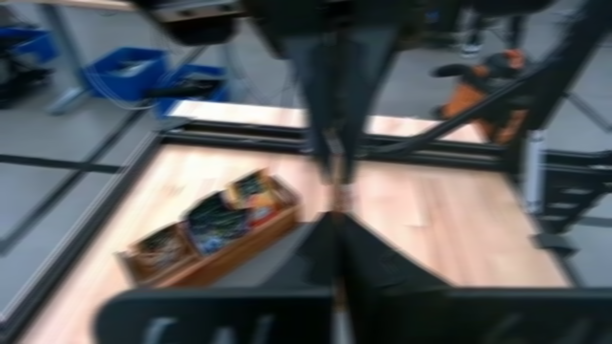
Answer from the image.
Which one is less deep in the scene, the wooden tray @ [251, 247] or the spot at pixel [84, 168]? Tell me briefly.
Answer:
The wooden tray @ [251, 247].
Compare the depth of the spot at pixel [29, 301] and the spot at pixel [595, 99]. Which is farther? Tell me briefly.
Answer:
Probably the spot at pixel [595, 99].
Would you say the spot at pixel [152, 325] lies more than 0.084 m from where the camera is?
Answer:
no
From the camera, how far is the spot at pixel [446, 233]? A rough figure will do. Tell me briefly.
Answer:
Close to 0.51 m.
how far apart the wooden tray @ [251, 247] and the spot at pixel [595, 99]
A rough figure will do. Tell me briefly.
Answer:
I'd say 3.57 m.
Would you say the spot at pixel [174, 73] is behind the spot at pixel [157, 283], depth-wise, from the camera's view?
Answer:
yes
